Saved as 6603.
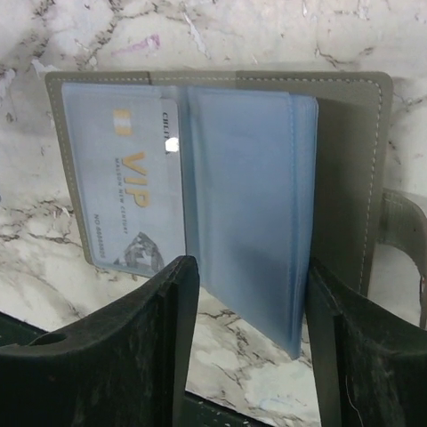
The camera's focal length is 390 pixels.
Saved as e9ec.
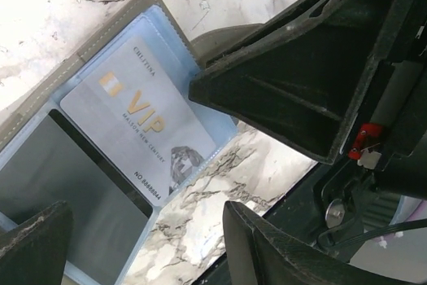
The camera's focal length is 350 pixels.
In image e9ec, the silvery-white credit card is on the left.
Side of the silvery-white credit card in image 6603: left.
